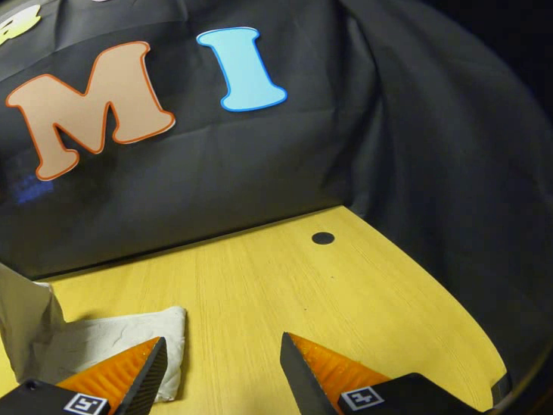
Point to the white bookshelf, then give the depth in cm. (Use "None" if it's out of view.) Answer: None
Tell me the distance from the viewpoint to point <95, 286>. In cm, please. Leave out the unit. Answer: 48.7
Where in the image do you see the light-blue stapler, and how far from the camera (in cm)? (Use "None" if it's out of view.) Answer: None
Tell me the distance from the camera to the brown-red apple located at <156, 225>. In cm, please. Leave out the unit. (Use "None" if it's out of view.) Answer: None
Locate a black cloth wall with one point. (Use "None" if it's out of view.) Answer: <263, 165>
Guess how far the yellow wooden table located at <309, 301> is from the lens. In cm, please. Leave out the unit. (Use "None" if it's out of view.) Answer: 39.9
